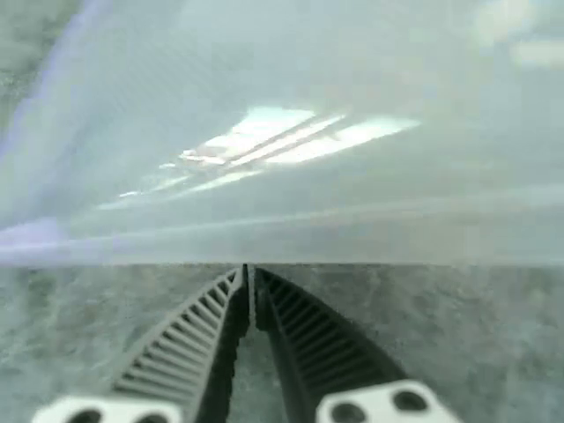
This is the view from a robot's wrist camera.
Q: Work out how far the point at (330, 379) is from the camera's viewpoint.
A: The depth is 3.4 inches.
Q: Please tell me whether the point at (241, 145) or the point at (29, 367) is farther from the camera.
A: The point at (241, 145), I'd say.
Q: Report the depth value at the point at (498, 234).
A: Estimated at 6.0 inches.
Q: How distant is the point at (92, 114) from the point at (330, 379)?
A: Approximately 4.5 inches.
